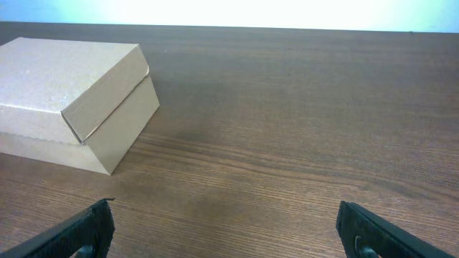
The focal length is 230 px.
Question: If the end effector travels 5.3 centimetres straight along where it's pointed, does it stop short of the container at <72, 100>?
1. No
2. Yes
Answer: 2. Yes

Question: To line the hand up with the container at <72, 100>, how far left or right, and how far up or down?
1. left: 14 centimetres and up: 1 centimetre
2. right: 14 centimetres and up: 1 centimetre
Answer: 1. left: 14 centimetres and up: 1 centimetre

